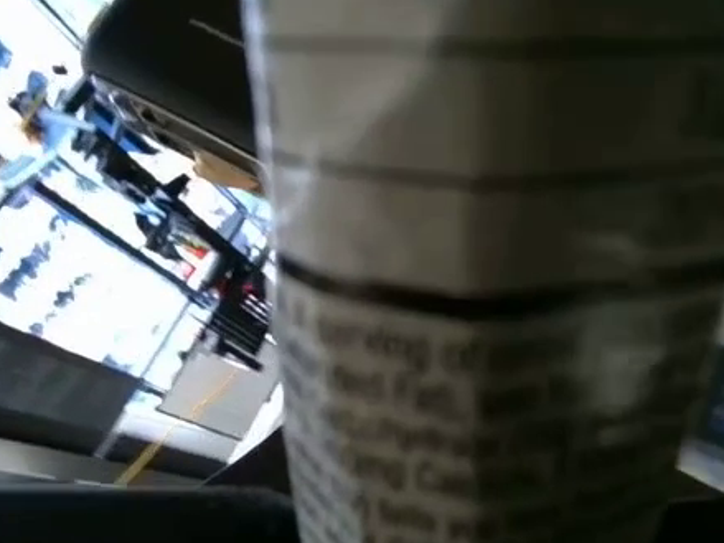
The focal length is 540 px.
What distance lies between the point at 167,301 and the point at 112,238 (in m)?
0.542

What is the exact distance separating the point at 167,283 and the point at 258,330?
3.998 ft

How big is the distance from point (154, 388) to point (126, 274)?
0.807 m

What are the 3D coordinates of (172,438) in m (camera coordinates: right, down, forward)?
(-1.265, 1.114, 3.542)

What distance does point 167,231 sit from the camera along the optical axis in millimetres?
2473

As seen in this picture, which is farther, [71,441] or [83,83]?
[71,441]

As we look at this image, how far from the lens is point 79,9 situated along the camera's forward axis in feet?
9.130

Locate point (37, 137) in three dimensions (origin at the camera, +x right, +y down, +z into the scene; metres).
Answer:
(-1.257, -0.516, 2.080)

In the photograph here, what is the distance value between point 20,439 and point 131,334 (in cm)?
86.6

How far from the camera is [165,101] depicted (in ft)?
1.531

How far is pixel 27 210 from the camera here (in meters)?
2.945

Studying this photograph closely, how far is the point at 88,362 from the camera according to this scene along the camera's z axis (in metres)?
3.327

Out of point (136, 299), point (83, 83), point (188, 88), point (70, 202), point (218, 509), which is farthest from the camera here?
point (136, 299)

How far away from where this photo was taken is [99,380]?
11.131 feet

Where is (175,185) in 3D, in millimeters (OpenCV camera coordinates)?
(-775, -356, 2239)

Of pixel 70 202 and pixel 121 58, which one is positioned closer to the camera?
pixel 121 58

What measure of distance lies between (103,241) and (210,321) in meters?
1.234

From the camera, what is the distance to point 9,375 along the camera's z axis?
306.6 cm

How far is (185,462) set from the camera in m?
3.486

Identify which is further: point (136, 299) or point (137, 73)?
point (136, 299)

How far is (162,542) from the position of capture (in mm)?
36

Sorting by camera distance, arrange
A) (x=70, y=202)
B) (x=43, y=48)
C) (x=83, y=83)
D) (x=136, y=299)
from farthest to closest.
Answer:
(x=136, y=299)
(x=70, y=202)
(x=43, y=48)
(x=83, y=83)

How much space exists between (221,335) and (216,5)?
2.145 m
